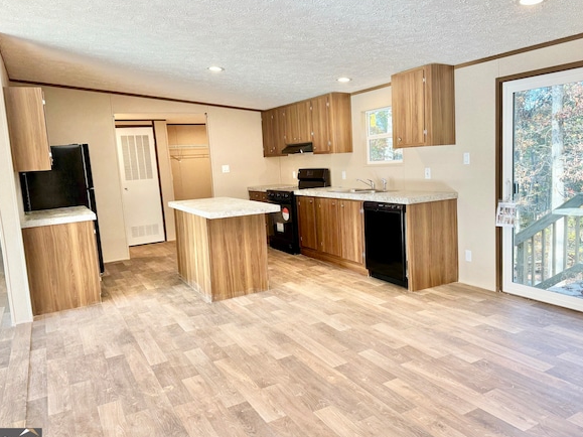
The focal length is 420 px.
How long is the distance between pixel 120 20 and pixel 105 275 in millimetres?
3317

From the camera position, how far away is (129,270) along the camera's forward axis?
18.0 feet

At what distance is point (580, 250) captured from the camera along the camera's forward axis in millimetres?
3360

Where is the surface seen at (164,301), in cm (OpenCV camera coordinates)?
(-124, 81, 414)

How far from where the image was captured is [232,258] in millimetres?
4130

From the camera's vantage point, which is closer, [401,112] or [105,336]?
[105,336]

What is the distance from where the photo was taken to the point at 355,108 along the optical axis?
5425 millimetres

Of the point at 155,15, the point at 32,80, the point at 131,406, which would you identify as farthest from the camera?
the point at 32,80

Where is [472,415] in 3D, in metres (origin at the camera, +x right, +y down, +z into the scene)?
(0.90, 0.98, 2.11)

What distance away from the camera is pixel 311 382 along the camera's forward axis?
2513 mm

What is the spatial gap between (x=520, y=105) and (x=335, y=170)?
270 centimetres

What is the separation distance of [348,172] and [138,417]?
415 centimetres

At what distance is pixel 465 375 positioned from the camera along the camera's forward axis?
2499 mm

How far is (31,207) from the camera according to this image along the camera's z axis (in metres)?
4.81

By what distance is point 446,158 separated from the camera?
424 cm

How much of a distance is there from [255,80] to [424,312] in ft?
10.3

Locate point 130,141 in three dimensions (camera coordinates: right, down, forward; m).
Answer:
(-2.69, -1.29, 7.02)

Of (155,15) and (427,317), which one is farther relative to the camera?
(427,317)

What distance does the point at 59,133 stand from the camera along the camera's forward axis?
559cm

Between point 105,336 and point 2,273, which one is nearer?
point 105,336

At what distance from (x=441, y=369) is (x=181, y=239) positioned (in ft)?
10.4

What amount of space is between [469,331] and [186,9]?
2994 mm

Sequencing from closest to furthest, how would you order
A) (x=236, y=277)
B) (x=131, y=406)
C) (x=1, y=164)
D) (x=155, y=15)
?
(x=131, y=406) → (x=155, y=15) → (x=1, y=164) → (x=236, y=277)
